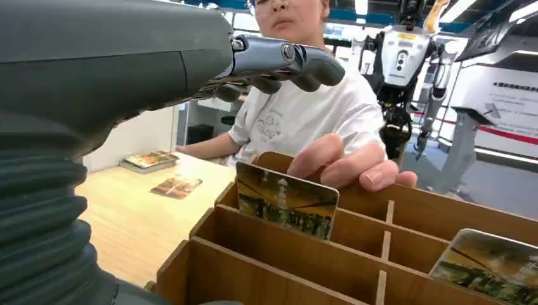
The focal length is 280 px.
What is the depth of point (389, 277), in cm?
12.4
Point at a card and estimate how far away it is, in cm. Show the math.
Position in the image: (288, 200)
Endpoints: (237, 186), (333, 214)
Size in pixels = sqrt((333 - 237)^2 + (214 - 186)^2) = 100 px
True size ≈ 5.0 cm
Distance = focal length * true size / size in pixels = 280 * 5.0 / 100 = 14.0 cm
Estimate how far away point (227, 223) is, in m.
0.154
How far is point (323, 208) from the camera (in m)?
0.126
